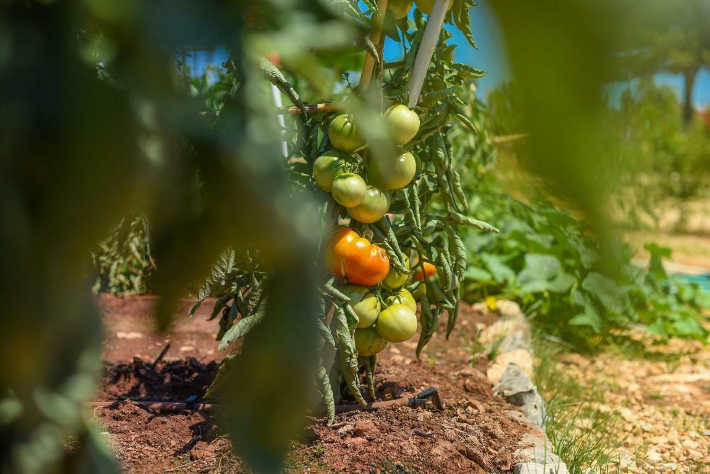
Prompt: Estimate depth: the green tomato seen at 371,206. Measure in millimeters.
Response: 1362 mm

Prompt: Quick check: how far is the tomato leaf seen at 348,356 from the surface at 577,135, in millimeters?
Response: 835 mm

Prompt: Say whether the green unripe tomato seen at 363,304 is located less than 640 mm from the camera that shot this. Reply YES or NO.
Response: NO

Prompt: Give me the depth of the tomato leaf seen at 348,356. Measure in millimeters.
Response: 1395 mm

